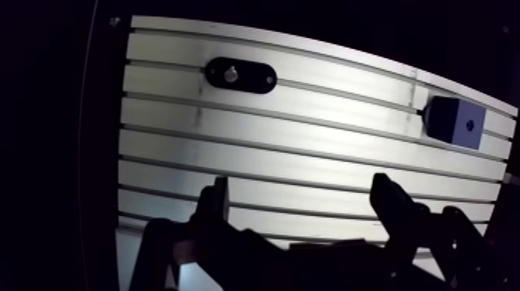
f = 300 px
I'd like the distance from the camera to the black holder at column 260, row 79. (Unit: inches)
about 16.5 in

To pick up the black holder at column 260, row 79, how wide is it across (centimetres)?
about 4.7 cm

